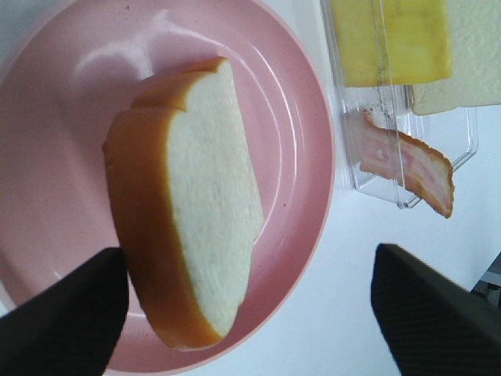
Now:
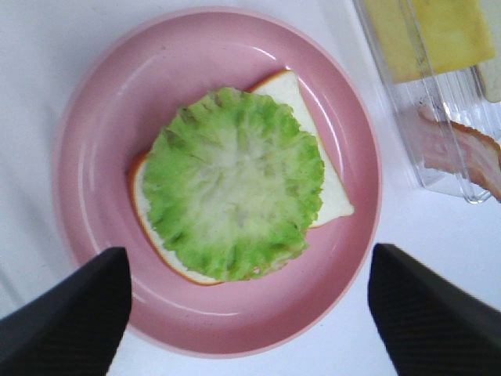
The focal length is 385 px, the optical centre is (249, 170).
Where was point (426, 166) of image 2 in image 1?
[361, 169]
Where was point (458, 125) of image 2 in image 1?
[405, 136]
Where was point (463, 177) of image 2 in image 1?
[399, 184]
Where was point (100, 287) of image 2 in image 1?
on the gripper
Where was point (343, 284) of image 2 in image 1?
[288, 284]
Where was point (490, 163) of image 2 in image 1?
[433, 176]
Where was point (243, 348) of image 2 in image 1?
[187, 356]
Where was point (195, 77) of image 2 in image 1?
[159, 48]
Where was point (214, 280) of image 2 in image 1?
hidden
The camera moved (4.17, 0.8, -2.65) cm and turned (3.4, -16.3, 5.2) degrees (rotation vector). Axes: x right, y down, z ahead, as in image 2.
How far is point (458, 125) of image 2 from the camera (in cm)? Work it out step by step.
Same point in image 1: (405, 136)
Lens distortion: small
Corrected for the turn = (405, 136) rotated by (-3.4, 16.3, -5.2) degrees = (549, 133)
Parallax in x = 549 - 458 = 91 px
Pixels from centre = 549 - 249 = 300 px
Depth = (focal length · move right - pixels from centre · move ahead) / parallax = (385 · 4.17 - 300 · (-2.65)) / 91 = (1605.45 - (-795)) / 91 = 2400.45 / 91 = 26.4 cm
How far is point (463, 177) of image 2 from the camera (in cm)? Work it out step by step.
Same point in image 1: (399, 184)
Lens distortion: small
Corrected for the turn = (399, 184) rotated by (-3.4, 16.3, -5.2) degrees = (548, 190)
Parallax in x = 548 - 463 = 85 px
Pixels from centre = 548 - 249 = 299 px
Depth = (focal length · move right - pixels from centre · move ahead) / parallax = (385 · 4.17 - 299 · (-2.65)) / 85 = (1605.45 - (-792.35)) / 85 = 2397.8 / 85 = 28.2 cm
